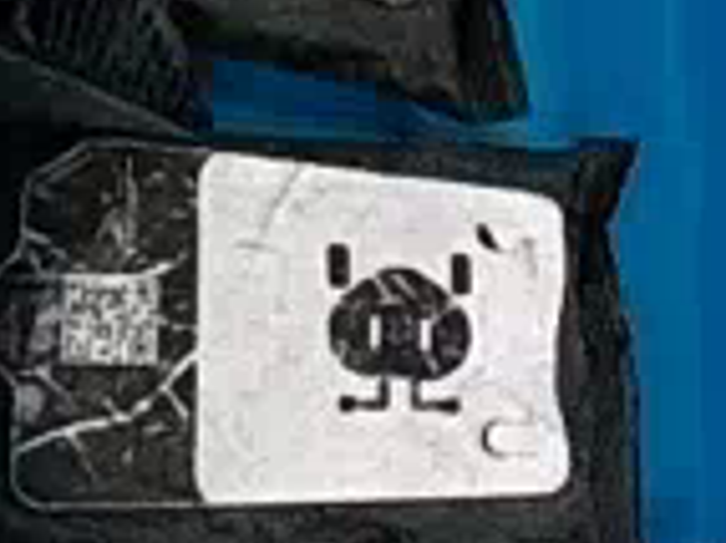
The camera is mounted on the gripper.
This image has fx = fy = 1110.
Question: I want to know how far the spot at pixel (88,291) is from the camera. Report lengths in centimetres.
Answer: 19.6

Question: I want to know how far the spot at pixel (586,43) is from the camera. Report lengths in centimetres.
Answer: 26.1

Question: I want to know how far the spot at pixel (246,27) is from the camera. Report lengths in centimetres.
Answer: 20.9

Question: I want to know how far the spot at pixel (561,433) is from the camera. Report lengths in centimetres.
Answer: 20.6

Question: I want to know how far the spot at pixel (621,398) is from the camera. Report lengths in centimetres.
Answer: 21.6

